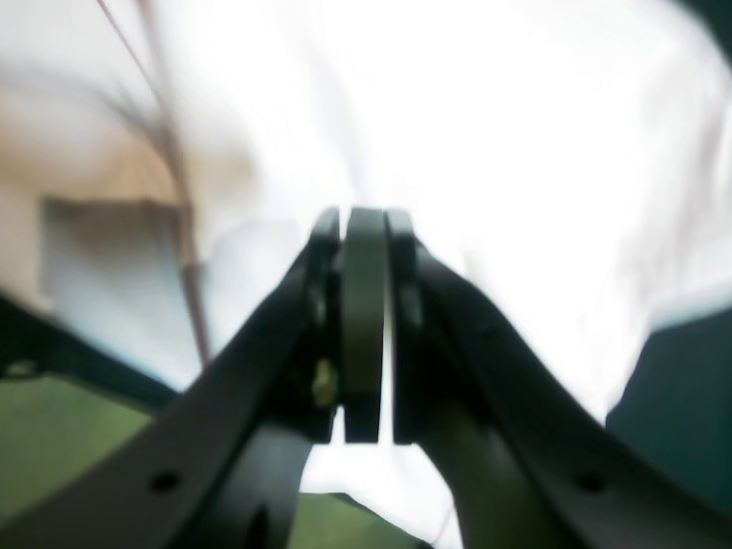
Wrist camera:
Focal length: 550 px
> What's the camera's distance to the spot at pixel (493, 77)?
Roughly 0.200 m.
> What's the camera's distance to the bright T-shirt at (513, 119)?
Roughly 0.207 m.
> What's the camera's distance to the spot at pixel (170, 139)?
Roughly 0.185 m.
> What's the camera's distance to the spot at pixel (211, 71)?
Roughly 0.181 m.
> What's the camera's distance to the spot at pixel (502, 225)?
Roughly 0.220 m.
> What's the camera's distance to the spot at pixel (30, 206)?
Roughly 0.182 m.
